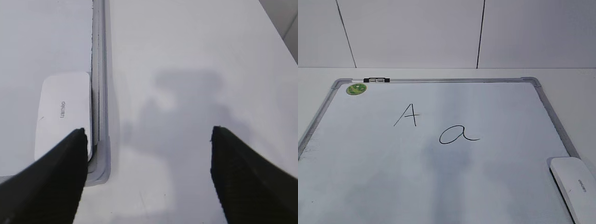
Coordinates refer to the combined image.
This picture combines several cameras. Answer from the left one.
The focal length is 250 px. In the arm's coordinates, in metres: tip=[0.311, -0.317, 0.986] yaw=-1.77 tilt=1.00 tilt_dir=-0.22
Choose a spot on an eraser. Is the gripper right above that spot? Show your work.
Eraser: pixel (63, 113)
Spot straight below the gripper: (142, 208)
Gap right in the picture ≈ -0.096 m
Gap up in the picture ≈ 0.101 m
Picture right, in the arm's axes = (cos(yaw), sin(yaw)) = (cos(-1.77), sin(-1.77)) = (-0.198, -0.980)
Picture up, in the arm's axes = (-sin(yaw), cos(yaw)) = (0.980, -0.198)
Move = gap right × picture right + gap up × picture up = -0.096 × (-0.198, -0.980) + 0.101 × (0.980, -0.198) = (0.118, 0.074) m
New position = tip + move = (0.311, -0.317) + (0.118, 0.074) = (0.429, -0.243) m
Distance to move = √(0.118² + 0.074²) = 0.139 m
Lined up (within 0.02 m)? 0.139 ≥ 0.02, so no
